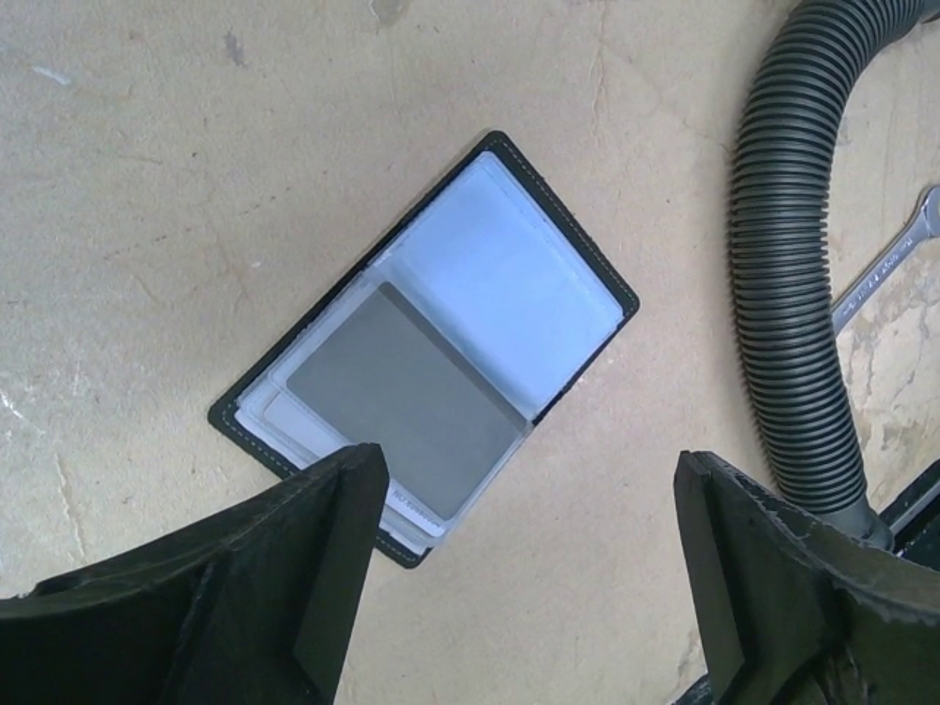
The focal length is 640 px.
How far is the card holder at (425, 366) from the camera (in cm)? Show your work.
Physical size ≈ 9.8 cm
Edges: (350, 271), (520, 441)
Size in the image = √((520 − 350)² + (441 − 271)²) = 240 px
Distance from the camera = focal length × physical size / size in the image = 640 × 9.8 / 240 = 26.1 cm
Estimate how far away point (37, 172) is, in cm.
19.6
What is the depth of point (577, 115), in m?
0.28
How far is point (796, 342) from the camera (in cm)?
31.0
